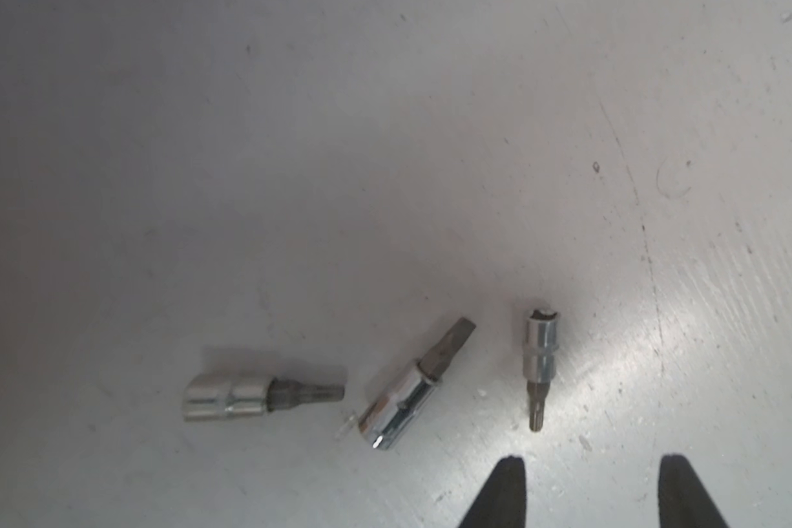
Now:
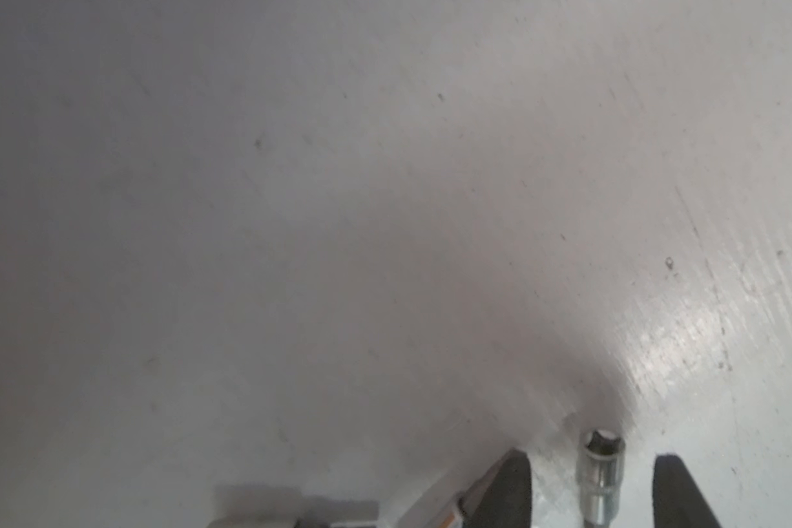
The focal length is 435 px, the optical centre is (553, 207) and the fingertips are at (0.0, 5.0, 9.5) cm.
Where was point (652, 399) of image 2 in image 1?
[584, 285]
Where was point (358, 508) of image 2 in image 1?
[328, 371]
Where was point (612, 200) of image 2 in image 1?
[547, 112]
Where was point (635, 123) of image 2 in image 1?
[565, 49]
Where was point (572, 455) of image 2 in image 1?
[515, 330]
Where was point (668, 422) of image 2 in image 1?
[598, 305]
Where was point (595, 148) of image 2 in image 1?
[532, 68]
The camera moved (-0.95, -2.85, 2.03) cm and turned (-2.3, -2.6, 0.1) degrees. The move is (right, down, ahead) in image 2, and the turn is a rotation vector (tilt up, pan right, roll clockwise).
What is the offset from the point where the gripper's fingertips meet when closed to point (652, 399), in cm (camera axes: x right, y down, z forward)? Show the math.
Match in image 1: (584, 285)
Lens distortion: small
Corrected for the turn = (584, 285) rotated by (2.3, 2.6, -0.1) degrees = (604, 267)
Parallax in y = 267 − 399 = -132 px
Pixels from centre = 267 − 207 = 60 px
Depth = (focal length × move down − pixels from centre × move ahead) / parallax = (435 × (-2.85) − 60 × 2.03) / (-132) = (-1239.75 − 121.8) / (-132) = -1361.55 / (-132) = 10.3 cm
Right of the camera ≈ 2.3 cm
Down from the camera ≈ 4.2 cm
Offset = (right, down, depth) − fingertips = (2.3, 4.2, 10.3) − (0.0, 5.0, 9.5) = (2.3, -0.8, 0.8) cm
Between the fingers? maybe
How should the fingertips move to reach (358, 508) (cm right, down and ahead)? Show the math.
Match in image 1: (328, 371)
Lens distortion: small
Corrected for the turn = (328, 371) rotated by (2.3, 2.6, -0.1) degrees = (356, 348)
Parallax in y = 348 − 508 = -160 px
Pixels from centre = 348 − 207 = 141 px
Depth = (focal length × move down − pixels from centre × move ahead) / parallax = (435 × (-2.85) − 141 × 2.03) / (-160) = (-1239.75 − 286.23) / (-160) = -1525.98 / (-160) = 9.5 cm
Right of the camera ≈ -4.3 cm
Down from the camera ≈ 6.2 cm
Offset = (right, down, depth) − fingertips = (-4.3, 6.2, 9.5) − (0.0, 5.0, 9.5) = (-4.3, 1.2, 0.0) cm
Between the fingers? maybe
